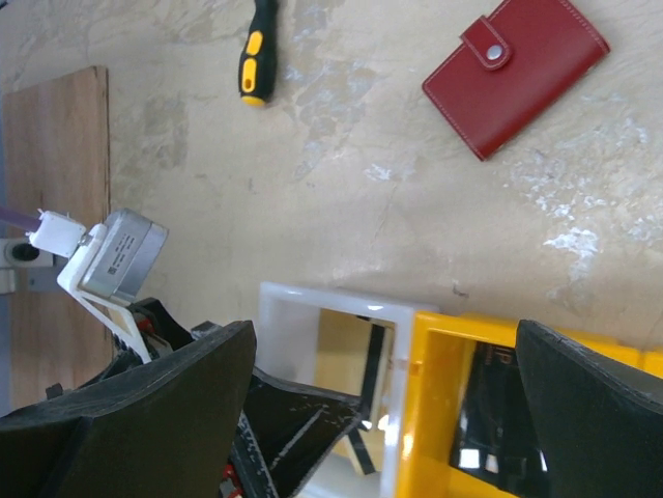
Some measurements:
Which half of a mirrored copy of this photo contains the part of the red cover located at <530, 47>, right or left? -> left
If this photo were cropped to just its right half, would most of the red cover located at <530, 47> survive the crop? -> yes
